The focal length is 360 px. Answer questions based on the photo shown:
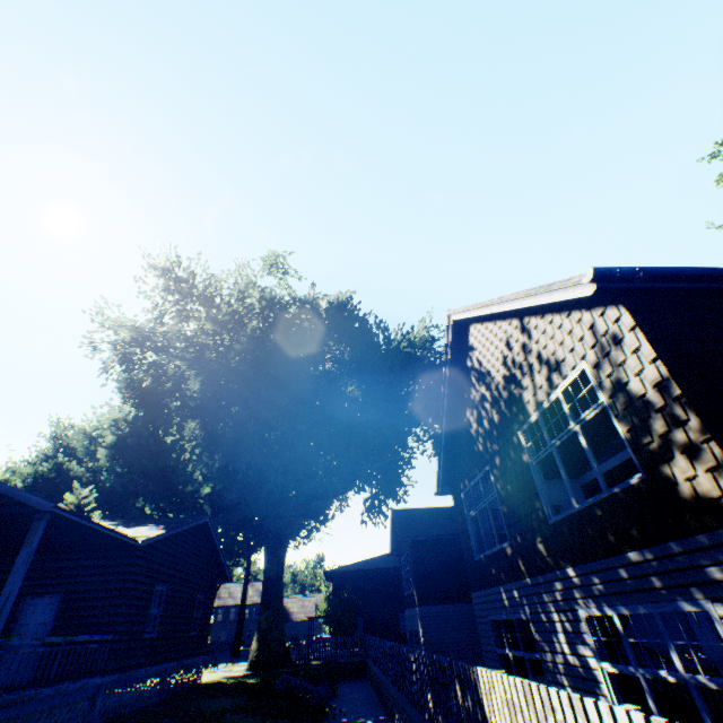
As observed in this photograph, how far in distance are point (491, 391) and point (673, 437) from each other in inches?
212

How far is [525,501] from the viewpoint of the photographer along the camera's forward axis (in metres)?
8.34

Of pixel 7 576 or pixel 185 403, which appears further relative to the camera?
pixel 185 403

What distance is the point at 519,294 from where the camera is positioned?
7.52 m

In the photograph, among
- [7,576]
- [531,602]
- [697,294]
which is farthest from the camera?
[7,576]

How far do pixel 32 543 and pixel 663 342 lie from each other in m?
12.9

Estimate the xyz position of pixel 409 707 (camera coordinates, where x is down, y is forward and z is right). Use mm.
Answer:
(9211, 9617, 1277)

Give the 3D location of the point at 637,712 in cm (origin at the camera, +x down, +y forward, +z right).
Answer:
(226, 233, 178)

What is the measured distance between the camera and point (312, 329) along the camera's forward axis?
1192 inches

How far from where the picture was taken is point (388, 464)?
34.7m

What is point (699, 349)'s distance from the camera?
16.5 feet

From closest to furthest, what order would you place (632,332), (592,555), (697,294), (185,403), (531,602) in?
(632,332), (697,294), (592,555), (531,602), (185,403)

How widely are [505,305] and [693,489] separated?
16.0 feet

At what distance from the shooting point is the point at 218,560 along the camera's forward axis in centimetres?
2044

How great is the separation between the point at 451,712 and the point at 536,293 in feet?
24.8

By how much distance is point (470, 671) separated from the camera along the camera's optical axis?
17.3 ft

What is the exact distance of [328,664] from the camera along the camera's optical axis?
23609 mm

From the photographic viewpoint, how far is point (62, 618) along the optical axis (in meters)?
11.4

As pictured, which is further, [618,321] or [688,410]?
[618,321]

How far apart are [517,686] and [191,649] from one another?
19.1 metres

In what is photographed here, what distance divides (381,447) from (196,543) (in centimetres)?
2070

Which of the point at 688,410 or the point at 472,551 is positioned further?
the point at 472,551

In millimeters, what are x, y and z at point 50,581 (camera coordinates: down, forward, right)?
(7275, 11969, -10304)
